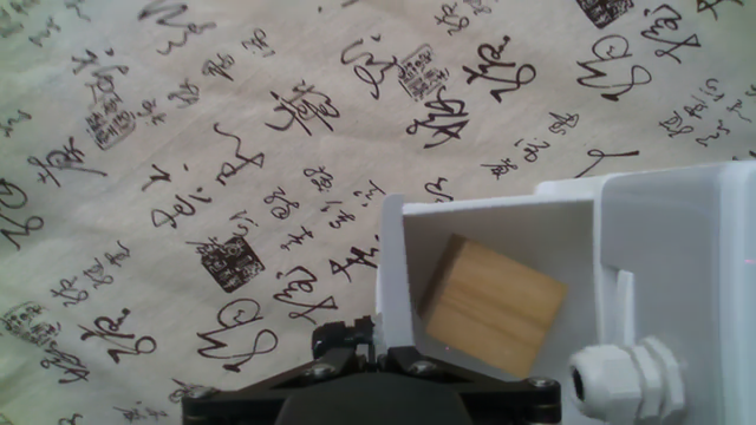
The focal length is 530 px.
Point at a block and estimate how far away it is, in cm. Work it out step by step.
Location: (491, 300)
Opposite edges: (431, 278), (546, 332)
Size in pixels = √((546 − 431)² + (332 − 278)²) = 127 px
Real size ≈ 6.9 cm
Depth = focal length × real size / size in pixels = 530 × 6.9 / 127 = 28.8 cm
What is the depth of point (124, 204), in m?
0.346
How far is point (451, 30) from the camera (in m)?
0.355
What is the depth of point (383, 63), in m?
0.353
